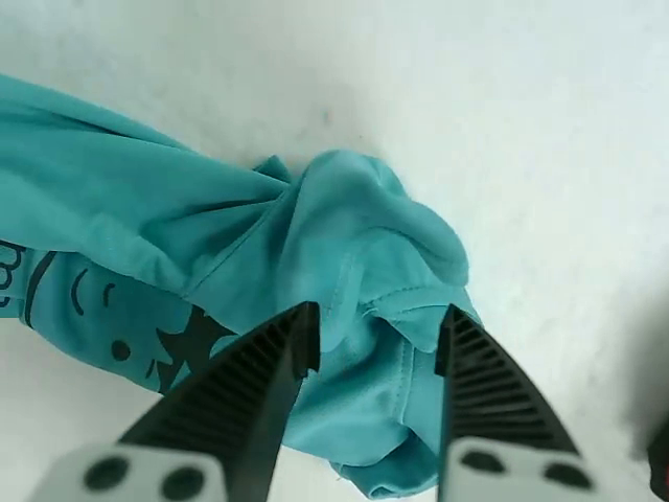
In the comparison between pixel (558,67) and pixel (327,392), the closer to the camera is pixel (327,392).
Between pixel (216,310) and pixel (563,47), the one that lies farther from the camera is pixel (563,47).
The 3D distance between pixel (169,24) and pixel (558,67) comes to seventeen centimetres.
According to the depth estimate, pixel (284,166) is twenty centimetres from the camera.
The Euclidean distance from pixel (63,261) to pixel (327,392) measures twelve centimetres.
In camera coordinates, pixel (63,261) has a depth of nineteen centimetres.
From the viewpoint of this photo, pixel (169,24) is twenty centimetres away.
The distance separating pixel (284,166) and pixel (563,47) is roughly thirteen centimetres.
